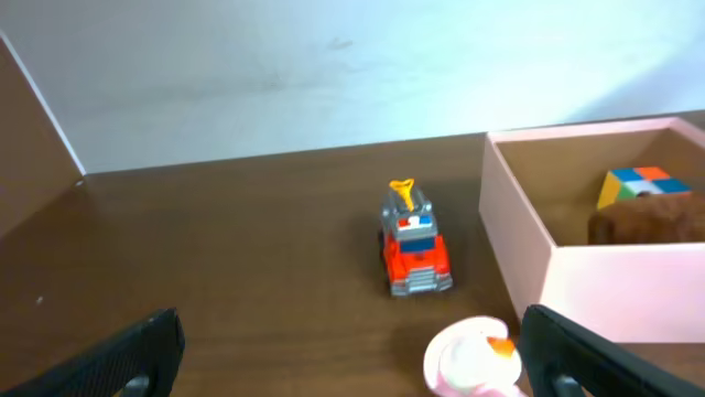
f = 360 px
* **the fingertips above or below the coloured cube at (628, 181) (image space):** below
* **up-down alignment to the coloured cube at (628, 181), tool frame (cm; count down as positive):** 6.8
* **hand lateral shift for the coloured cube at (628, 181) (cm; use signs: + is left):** -27.4
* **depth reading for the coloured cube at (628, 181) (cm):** 35.5
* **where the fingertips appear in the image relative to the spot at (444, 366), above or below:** above
